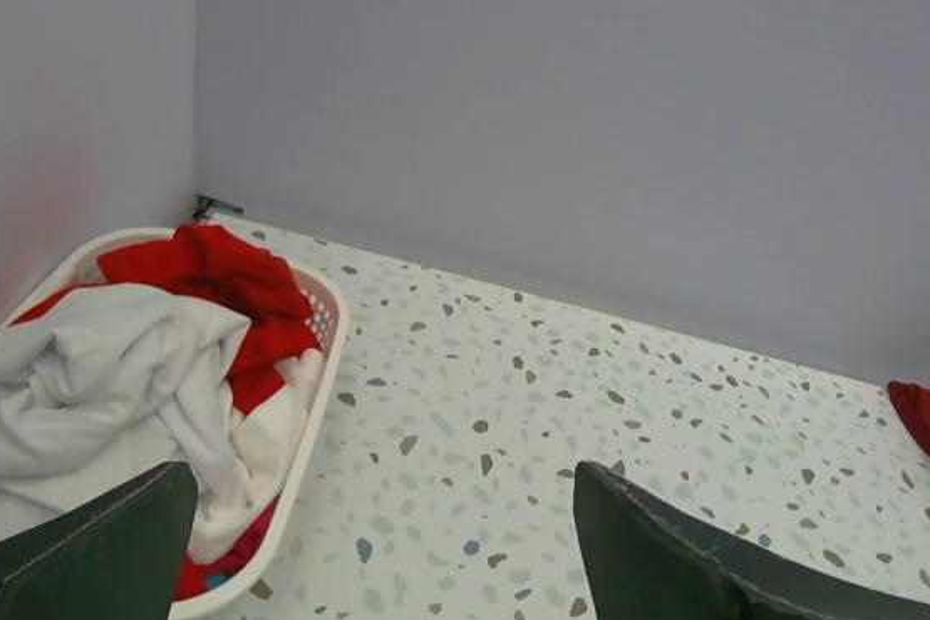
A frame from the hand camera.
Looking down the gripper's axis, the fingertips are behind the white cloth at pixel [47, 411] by 148 mm.
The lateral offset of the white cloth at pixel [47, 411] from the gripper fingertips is 201 mm to the left.
